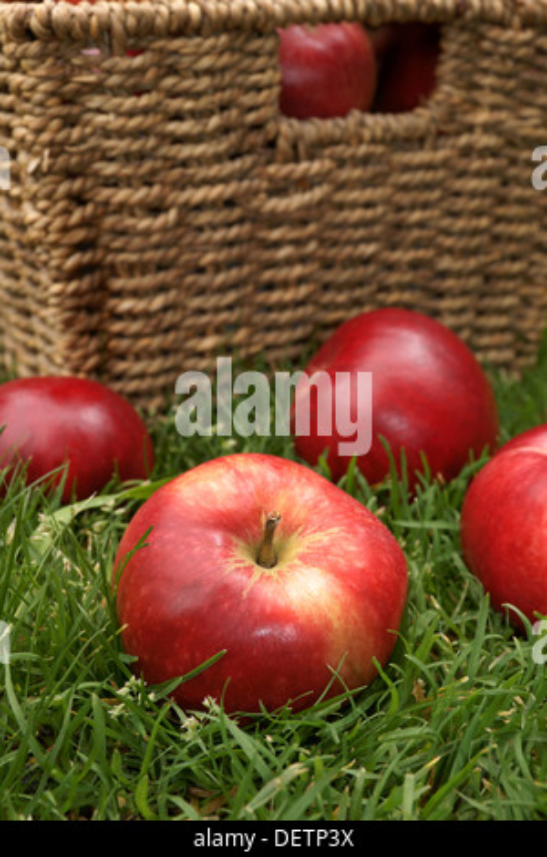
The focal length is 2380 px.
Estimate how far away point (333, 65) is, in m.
0.82
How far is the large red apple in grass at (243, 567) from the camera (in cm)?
67.2
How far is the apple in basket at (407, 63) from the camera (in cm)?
85.9
